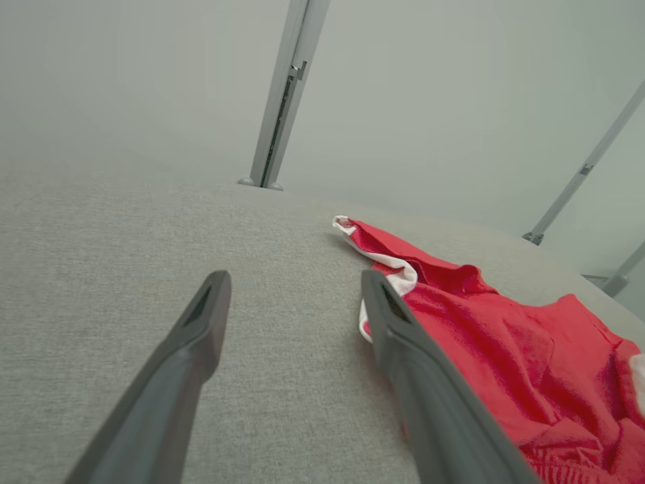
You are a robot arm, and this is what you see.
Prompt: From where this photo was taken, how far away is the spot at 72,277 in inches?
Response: 7.8 inches.

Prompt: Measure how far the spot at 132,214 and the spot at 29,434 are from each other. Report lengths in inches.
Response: 7.5 inches.

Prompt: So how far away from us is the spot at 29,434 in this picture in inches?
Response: 4.9 inches.

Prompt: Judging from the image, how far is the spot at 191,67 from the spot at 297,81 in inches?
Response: 8.2 inches.

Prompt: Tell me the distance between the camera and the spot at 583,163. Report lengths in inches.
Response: 42.2 inches.

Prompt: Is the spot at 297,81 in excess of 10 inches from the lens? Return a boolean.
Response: True

